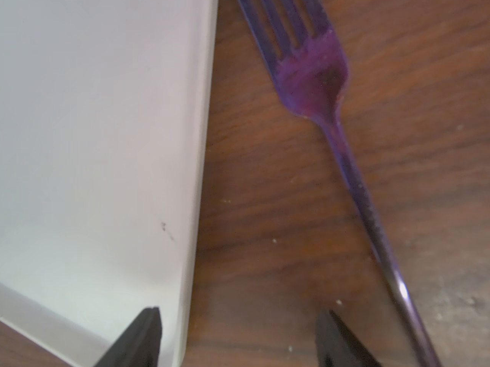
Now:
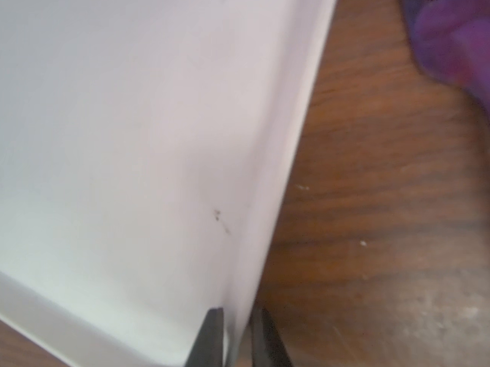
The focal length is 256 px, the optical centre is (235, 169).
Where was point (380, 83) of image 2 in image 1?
[266, 117]
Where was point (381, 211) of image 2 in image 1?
[281, 215]
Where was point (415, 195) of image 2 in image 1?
[302, 199]
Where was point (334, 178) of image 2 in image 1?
[246, 192]
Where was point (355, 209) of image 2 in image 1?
[264, 215]
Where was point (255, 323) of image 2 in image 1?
moved
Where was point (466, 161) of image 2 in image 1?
[332, 169]
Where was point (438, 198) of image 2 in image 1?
[318, 200]
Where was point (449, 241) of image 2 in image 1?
[330, 233]
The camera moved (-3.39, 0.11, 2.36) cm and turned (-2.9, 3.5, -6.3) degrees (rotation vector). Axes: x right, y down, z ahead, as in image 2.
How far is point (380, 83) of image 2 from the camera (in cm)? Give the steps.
Same point in image 1: (266, 117)
Lens distortion: small, but non-square pixels can throw off triangulation
Depth by eye ≈ 7.5 cm
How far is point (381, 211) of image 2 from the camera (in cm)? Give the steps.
Same point in image 1: (281, 215)
Lens distortion: small
Without the rotation = (281, 215) rotated by (2.9, -3.5, 6.3) degrees = (260, 205)
Shift in x = 260 - 381 = -121 px
Pixels from centre = 260 - 235 = 25 px
Depth = (focal length × move right - pixels from centre × move ahead) / shift = (256 × (-3.39) - 25 × 2.36) / (-121) = (-867.84 - 59) / (-121) = -926.84 / (-121) = 7.7 cm
